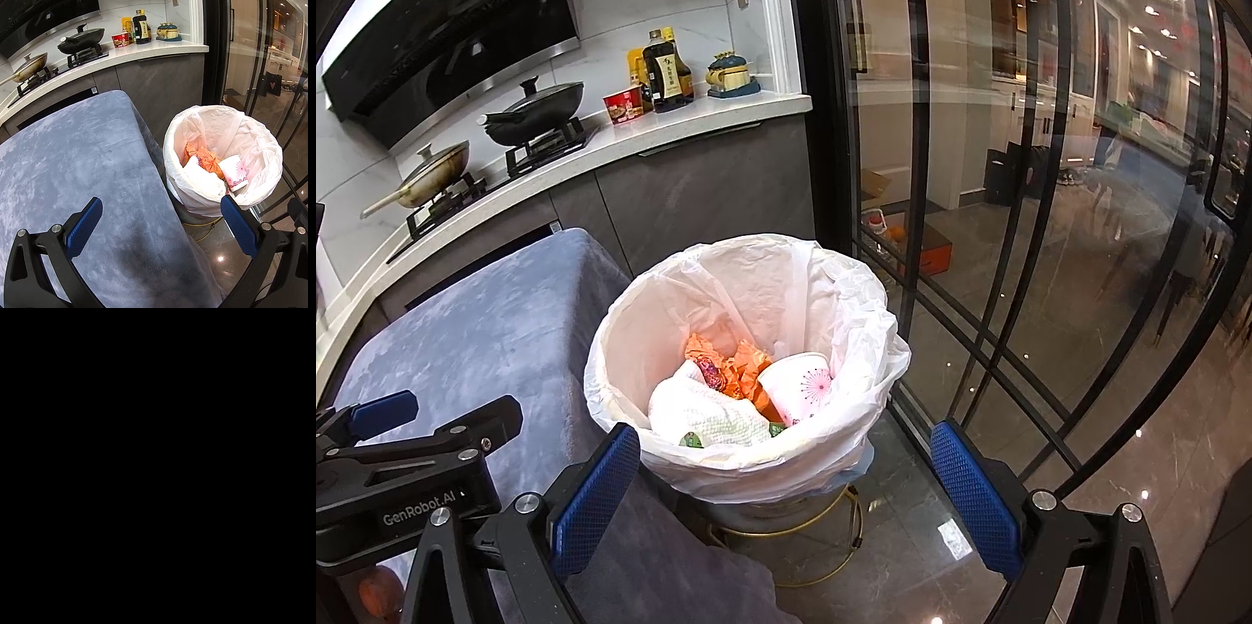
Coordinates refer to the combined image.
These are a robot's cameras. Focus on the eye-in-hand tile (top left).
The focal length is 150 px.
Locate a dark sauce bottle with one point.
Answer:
(141, 27)

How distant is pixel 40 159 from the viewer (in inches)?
11.15

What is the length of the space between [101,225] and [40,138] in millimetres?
336

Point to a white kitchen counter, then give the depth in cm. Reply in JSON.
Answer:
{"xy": [150, 51], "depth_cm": 58.7}

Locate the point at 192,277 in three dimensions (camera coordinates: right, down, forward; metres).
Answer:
(0.047, 0.156, 0.130)

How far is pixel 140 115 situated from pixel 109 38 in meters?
0.924

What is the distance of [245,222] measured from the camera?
0.068 metres

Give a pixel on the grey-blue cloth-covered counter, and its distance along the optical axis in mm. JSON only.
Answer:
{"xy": [65, 170], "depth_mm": 252}

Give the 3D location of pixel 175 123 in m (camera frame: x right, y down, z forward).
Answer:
(0.044, -0.064, 0.296)

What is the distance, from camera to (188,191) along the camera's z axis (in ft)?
0.708

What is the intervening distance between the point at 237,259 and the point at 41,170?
1.030 m

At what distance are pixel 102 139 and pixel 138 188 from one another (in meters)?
0.143

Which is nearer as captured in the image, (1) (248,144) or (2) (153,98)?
(1) (248,144)

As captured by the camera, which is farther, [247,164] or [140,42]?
[140,42]

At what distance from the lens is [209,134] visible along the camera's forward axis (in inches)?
15.41

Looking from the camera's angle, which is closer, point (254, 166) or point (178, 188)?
point (178, 188)

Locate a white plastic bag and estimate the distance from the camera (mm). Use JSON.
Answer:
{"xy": [266, 142], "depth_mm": 252}

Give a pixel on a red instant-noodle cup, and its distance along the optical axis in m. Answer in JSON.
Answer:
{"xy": [120, 40], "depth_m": 0.771}

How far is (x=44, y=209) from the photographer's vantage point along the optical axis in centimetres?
20.1

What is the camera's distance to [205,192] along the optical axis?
20.4 centimetres

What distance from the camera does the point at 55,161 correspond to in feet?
0.892

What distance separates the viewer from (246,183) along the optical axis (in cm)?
30.1
